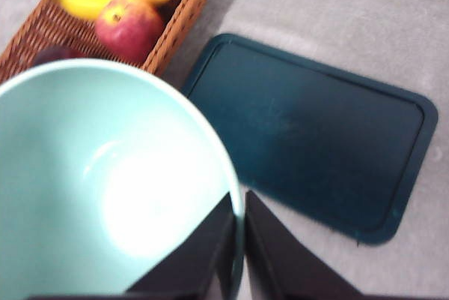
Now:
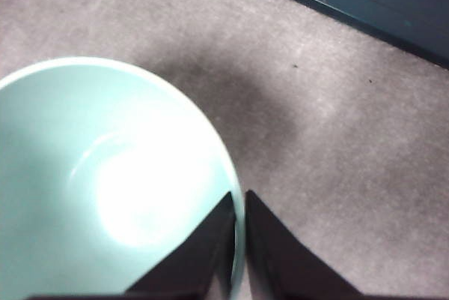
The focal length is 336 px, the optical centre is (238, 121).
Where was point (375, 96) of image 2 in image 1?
hidden
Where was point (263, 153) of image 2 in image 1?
hidden
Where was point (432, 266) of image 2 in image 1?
out of view
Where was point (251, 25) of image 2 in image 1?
hidden
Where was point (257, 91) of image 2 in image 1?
hidden
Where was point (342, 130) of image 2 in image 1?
hidden
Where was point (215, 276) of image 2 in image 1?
on the gripper
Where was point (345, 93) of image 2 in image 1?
hidden
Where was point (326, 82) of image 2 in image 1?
hidden
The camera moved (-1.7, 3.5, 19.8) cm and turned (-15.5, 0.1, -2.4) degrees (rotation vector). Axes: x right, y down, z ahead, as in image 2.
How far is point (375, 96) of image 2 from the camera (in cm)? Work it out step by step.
Match in image 1: hidden, so can't triangulate
Estimated depth ≈ 15.2 cm
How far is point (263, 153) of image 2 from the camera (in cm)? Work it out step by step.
Match in image 1: hidden, so can't triangulate
Estimated depth ≈ 15.9 cm
